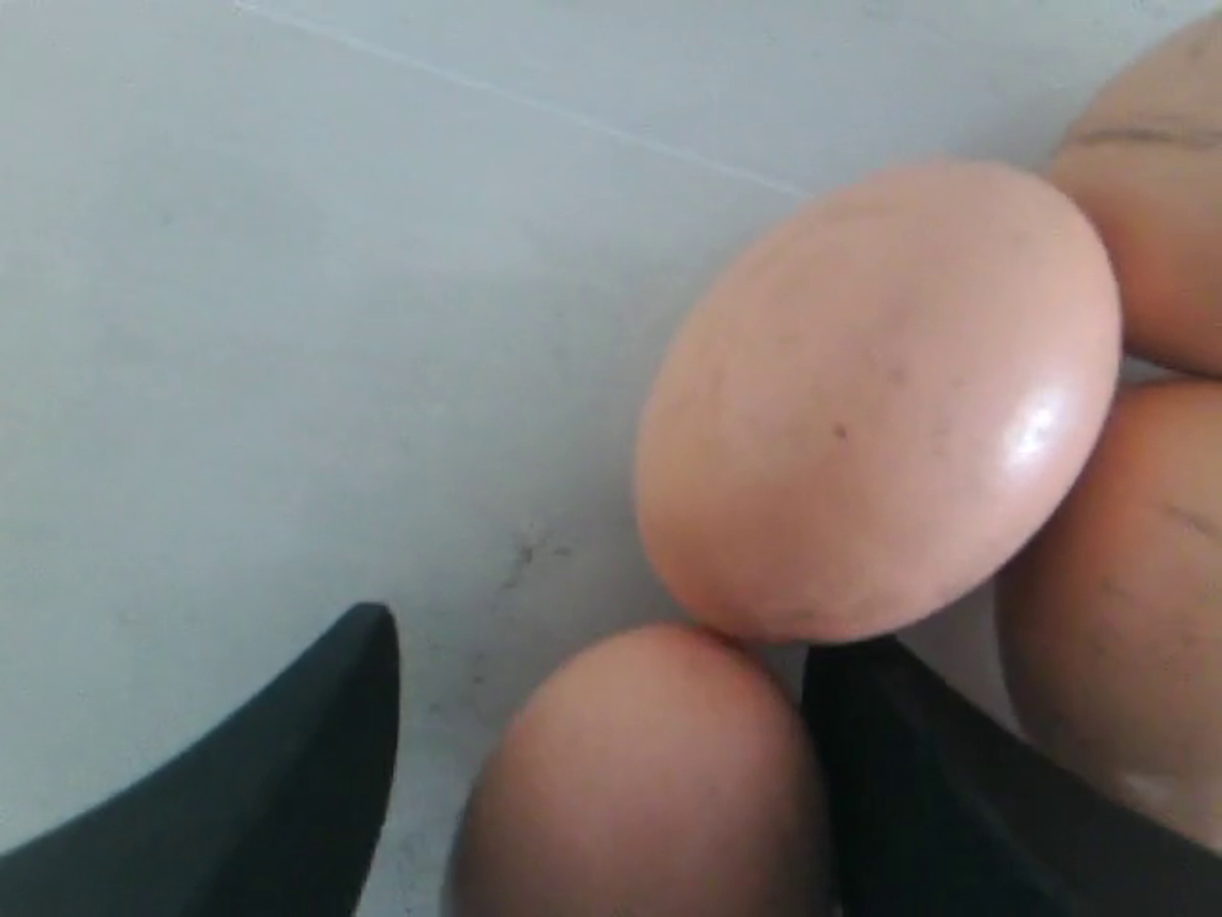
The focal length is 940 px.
Width of the brown egg at x=875, y=409 please. Round it.
=> Approx. 5 centimeters.
